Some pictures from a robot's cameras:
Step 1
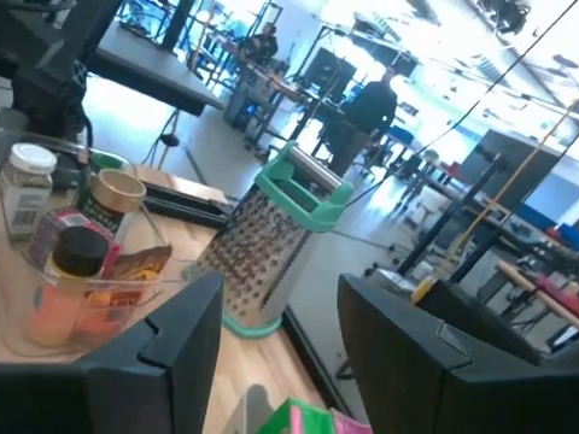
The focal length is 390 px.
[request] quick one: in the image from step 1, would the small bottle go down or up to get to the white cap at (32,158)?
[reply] Up.
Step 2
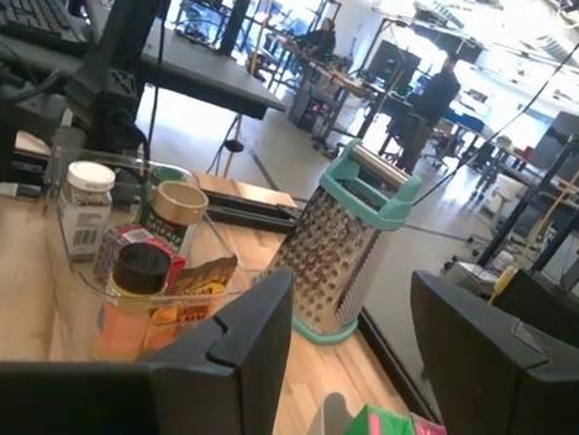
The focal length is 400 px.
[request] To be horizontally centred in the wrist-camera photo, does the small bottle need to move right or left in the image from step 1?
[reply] Right.
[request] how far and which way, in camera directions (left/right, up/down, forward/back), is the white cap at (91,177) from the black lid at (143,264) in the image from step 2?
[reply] Left by 9.3 cm, then up by 8.1 cm, then forward by 8.5 cm.
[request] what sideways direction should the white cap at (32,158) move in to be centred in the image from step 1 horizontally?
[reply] Right.
